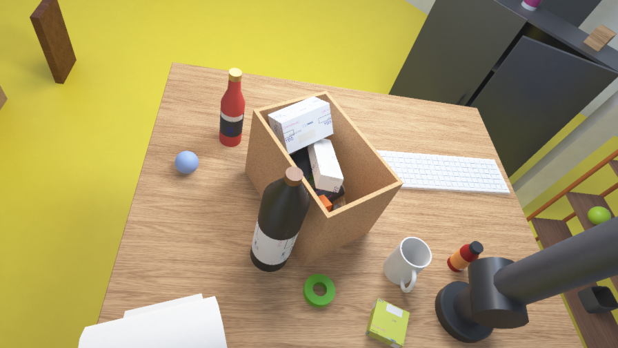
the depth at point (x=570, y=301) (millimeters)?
1588
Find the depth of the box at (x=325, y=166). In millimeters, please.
790
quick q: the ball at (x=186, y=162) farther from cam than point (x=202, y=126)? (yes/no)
no
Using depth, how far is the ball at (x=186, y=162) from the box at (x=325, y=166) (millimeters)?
349
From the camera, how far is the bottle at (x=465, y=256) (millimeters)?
892
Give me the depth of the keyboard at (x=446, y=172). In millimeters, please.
1127
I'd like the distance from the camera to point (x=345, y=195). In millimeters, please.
977
